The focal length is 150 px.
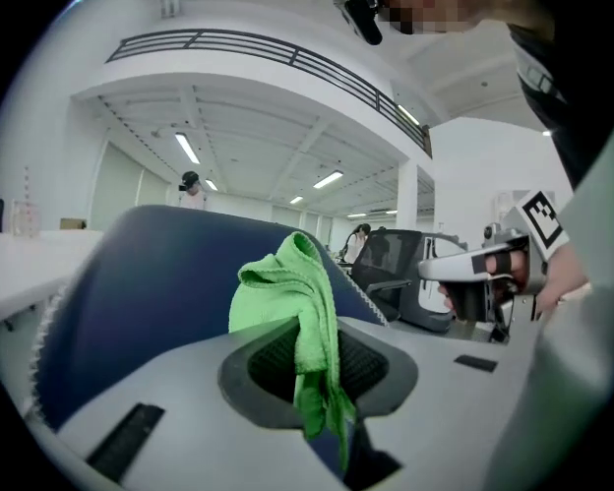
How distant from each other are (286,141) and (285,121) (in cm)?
54.4

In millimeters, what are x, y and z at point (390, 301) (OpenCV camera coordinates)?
(549, 372, 872)

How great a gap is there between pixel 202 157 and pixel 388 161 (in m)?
4.493

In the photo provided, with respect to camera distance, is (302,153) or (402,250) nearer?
(402,250)

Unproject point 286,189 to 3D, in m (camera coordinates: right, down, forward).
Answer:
(-0.710, -1.977, 5.022)

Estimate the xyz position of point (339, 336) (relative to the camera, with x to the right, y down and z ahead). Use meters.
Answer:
(0.020, 0.055, 0.081)

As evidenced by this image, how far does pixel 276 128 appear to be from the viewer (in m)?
2.151

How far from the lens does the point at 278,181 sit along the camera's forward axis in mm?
4353

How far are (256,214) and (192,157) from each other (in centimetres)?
330.1

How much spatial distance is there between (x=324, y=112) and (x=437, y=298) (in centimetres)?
248.7

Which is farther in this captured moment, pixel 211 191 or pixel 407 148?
pixel 211 191

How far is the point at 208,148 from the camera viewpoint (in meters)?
2.694

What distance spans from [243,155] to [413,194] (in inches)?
146.10

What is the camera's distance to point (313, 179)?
422.6 cm

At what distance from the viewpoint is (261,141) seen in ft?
8.332

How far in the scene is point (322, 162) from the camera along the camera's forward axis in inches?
126.01

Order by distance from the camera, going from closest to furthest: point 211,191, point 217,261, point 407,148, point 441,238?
1. point 217,261
2. point 441,238
3. point 407,148
4. point 211,191

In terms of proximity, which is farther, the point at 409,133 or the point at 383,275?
the point at 409,133

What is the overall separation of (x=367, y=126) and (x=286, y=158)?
207.8 cm

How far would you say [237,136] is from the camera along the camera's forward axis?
2373 mm

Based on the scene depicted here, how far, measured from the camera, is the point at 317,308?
8.2 cm

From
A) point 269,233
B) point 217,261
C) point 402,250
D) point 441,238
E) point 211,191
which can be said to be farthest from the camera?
point 211,191

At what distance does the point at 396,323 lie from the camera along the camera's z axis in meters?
1.461
